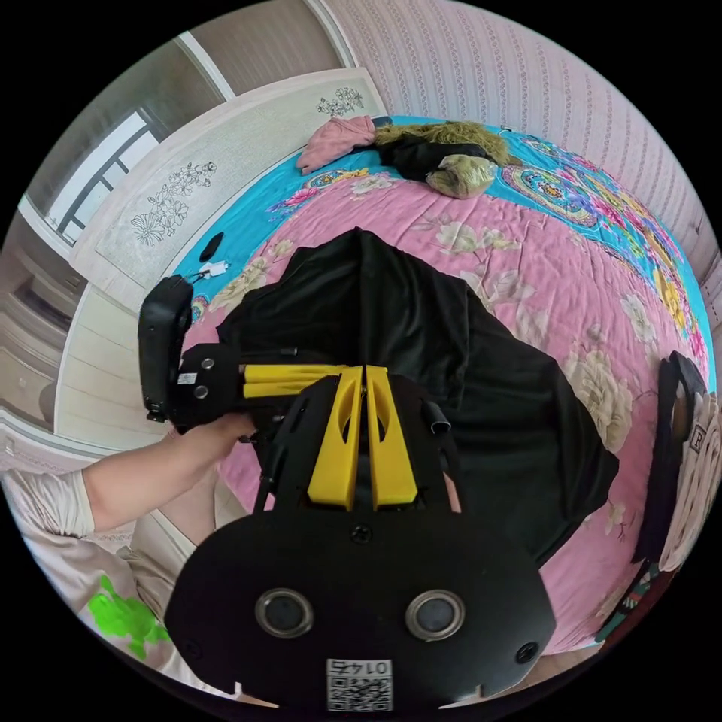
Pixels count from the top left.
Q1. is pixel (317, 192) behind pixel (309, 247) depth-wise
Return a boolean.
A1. true

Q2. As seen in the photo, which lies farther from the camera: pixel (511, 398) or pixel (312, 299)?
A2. pixel (312, 299)

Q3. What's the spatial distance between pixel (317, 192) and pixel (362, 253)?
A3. roughly 0.52 m

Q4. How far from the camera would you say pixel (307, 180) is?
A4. roughly 0.70 m

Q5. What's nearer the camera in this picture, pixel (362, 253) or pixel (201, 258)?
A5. pixel (362, 253)

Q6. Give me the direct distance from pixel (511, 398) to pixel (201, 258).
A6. roughly 1.11 m

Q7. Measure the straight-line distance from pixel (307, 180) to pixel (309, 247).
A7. roughly 0.60 m

